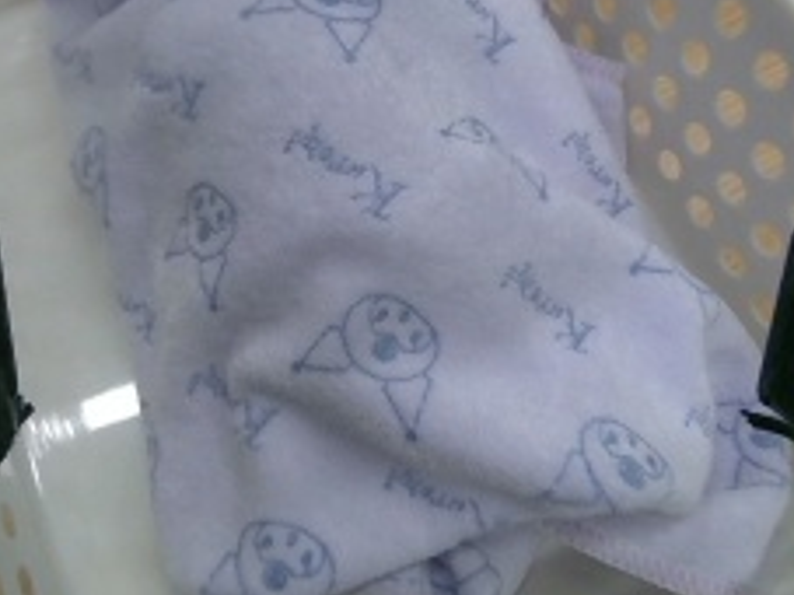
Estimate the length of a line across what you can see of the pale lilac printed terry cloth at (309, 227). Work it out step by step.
Physical span: about 13.1 cm
Edges: (118, 276), (613, 151)
Span in the image = sqrt((613 - 118)^2 + (276 - 151)^2) = 511 px
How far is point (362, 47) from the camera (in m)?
0.17
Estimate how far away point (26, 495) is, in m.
0.20
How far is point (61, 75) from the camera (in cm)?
22.4
